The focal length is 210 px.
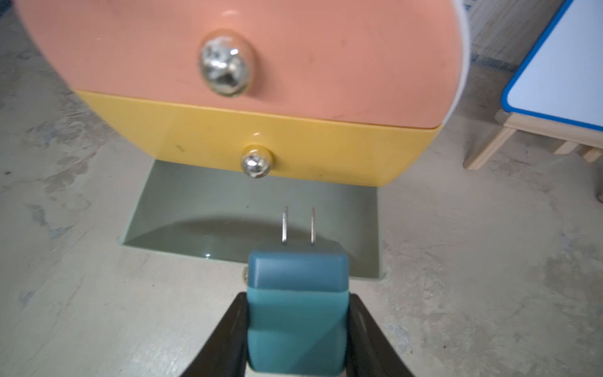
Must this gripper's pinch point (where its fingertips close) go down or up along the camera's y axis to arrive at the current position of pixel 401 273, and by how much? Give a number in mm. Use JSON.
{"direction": "down", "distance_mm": 49}

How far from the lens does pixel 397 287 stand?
0.838 feet

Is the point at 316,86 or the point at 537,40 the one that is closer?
the point at 316,86

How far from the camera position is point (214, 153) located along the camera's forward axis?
0.157 meters

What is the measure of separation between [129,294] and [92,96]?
22.9 centimetres

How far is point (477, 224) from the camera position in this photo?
11.07 inches

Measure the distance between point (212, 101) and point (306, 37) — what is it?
0.191 ft

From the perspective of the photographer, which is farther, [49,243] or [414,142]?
[49,243]

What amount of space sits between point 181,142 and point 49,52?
6.8 cm

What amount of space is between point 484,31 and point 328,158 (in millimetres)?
440

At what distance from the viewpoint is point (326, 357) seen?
0.079m

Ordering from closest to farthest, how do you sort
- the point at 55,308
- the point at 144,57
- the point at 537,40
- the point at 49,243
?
the point at 144,57 < the point at 537,40 < the point at 55,308 < the point at 49,243

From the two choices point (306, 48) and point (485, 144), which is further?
point (485, 144)

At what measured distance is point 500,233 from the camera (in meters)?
0.278

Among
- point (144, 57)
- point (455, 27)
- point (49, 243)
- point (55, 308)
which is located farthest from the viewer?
point (49, 243)

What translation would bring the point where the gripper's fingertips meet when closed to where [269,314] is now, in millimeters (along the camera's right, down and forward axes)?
(-11, -6, -15)

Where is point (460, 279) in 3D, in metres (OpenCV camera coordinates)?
(0.199, 0.106, 0.259)

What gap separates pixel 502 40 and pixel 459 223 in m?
0.327

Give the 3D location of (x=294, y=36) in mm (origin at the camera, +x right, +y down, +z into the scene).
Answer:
(-1, -51, 76)

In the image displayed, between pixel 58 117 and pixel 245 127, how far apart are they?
39.9 cm

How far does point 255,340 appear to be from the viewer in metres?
0.079

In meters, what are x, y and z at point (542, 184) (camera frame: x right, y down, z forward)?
(0.349, -0.002, 0.301)

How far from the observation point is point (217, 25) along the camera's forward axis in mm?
78

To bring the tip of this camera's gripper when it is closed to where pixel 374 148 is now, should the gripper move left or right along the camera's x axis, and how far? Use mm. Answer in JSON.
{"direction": "right", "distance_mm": 47}

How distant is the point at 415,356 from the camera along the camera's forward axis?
0.765 ft

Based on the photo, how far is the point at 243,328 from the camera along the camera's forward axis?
80mm

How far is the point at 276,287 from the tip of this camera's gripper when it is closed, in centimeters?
2.2
